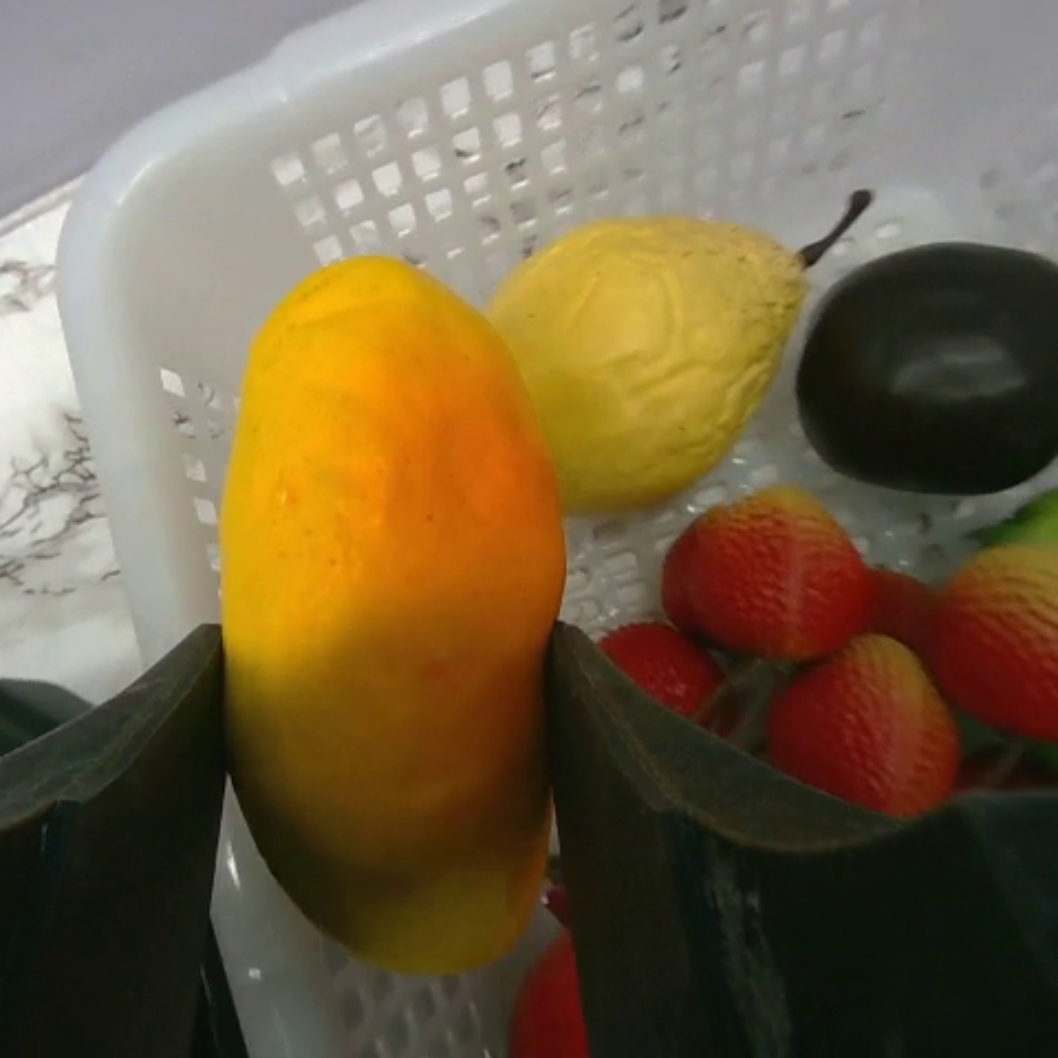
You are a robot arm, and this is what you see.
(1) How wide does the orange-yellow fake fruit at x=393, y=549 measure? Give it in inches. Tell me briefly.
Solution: The estimated width of the orange-yellow fake fruit at x=393, y=549 is 2.0 inches.
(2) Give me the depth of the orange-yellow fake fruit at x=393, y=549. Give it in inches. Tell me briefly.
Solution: The distance between the lens and the orange-yellow fake fruit at x=393, y=549 is 4.6 inches.
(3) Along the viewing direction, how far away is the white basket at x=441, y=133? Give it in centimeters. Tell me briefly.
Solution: The camera sees the white basket at x=441, y=133 at a depth of 20.2 centimeters.
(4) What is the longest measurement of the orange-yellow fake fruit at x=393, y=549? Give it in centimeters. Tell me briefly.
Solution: The real-world length of the orange-yellow fake fruit at x=393, y=549 comes to approximately 10.9 centimeters.
